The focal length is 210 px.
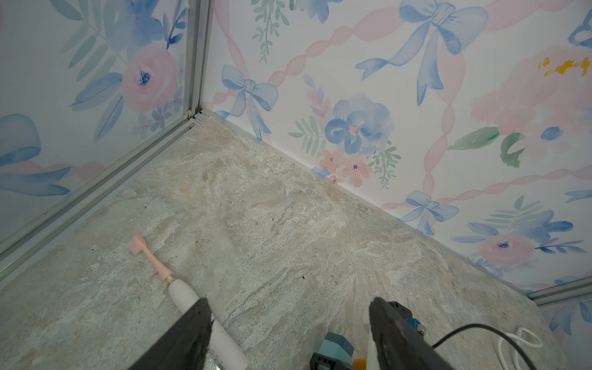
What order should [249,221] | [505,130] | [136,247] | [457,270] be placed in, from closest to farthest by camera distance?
[136,247], [249,221], [505,130], [457,270]

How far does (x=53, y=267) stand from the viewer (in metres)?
0.244

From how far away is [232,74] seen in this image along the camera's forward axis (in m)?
0.490

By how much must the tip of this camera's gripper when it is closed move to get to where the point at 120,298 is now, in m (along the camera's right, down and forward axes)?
(-0.210, 0.075, 0.158)

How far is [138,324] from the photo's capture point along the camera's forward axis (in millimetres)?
246

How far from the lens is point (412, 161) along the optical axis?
0.516m

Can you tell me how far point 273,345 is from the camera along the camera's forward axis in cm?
29.0

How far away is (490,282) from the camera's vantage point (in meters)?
0.606

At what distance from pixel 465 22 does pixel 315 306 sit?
20.35 inches

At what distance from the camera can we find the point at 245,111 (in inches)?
21.23

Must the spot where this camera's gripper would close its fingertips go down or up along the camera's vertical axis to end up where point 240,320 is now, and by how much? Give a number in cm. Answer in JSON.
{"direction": "down", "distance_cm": 12.3}

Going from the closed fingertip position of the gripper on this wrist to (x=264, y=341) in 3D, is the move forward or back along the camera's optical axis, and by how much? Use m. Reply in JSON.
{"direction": "forward", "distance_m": 0.193}

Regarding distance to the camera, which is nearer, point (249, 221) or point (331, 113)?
point (249, 221)

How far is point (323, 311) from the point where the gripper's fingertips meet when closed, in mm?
295

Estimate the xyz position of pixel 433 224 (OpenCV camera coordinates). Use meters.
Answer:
(0.419, 0.099, 0.612)

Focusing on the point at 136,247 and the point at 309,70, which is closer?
the point at 136,247

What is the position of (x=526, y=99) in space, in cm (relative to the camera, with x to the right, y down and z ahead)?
(44.6, -15.8, 39.3)

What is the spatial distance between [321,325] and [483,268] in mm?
641

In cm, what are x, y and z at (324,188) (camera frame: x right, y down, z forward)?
(8.6, 0.1, 54.2)

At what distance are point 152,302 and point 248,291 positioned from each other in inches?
4.92

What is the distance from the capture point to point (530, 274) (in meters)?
0.635

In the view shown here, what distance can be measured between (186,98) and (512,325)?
3.268ft

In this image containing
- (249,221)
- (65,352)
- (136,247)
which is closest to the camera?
(65,352)

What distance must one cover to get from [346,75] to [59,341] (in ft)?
1.850

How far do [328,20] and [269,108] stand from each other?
0.695ft

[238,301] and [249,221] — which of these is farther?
[249,221]

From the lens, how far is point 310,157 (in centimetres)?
57.2
